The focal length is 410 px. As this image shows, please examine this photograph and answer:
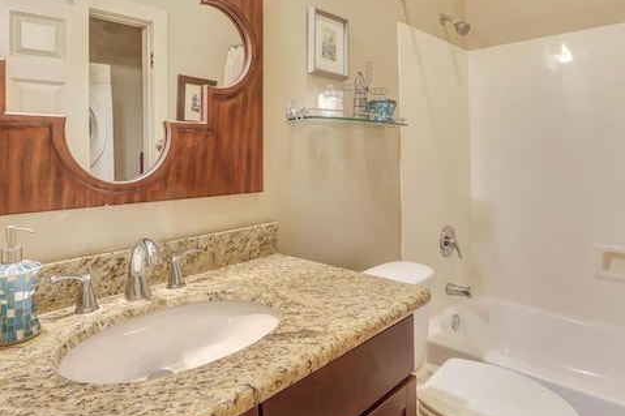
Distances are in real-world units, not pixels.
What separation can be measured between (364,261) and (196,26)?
1015 mm

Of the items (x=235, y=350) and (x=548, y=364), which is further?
(x=548, y=364)

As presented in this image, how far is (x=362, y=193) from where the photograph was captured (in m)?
1.58

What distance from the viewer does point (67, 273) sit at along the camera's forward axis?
844 mm

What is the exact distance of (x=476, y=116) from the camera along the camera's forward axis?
2.26 meters

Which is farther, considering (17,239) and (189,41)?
(189,41)

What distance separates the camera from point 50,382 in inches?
22.3

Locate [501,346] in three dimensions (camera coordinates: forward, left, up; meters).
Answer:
(2.16, -1.01, -0.74)

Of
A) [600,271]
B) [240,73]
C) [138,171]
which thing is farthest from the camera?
[600,271]

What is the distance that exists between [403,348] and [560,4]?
6.57 feet

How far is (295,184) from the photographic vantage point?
4.40 feet

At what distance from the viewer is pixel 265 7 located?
47.8 inches

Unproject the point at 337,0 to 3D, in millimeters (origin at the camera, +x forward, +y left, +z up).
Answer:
(1444, -92, 759)

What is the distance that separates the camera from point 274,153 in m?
1.27

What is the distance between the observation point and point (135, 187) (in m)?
0.96

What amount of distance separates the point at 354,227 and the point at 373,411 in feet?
2.77

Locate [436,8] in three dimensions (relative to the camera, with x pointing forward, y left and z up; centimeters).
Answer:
(197, -63, 101)

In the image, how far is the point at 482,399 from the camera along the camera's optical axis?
125 cm

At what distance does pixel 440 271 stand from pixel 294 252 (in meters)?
1.00

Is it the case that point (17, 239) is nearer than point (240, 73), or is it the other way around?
point (17, 239)

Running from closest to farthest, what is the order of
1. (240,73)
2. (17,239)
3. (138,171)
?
(17,239)
(138,171)
(240,73)

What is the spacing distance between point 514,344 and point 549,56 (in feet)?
4.94

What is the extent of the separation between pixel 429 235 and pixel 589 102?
39.5 inches
